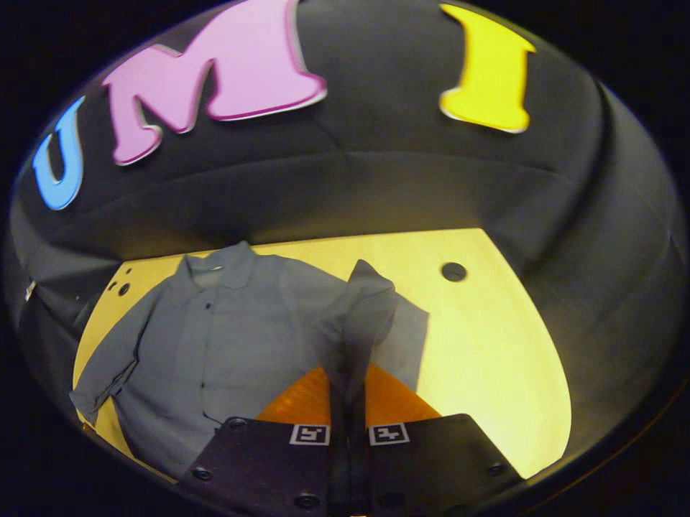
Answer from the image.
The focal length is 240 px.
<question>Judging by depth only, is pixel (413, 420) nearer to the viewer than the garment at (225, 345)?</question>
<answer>yep</answer>
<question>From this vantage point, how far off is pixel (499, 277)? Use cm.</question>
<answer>37</answer>
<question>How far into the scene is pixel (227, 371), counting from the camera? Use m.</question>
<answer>0.27</answer>
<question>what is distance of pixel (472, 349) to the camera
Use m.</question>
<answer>0.28</answer>
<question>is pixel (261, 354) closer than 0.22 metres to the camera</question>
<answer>nope</answer>
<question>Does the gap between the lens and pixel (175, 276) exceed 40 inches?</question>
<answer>nope</answer>
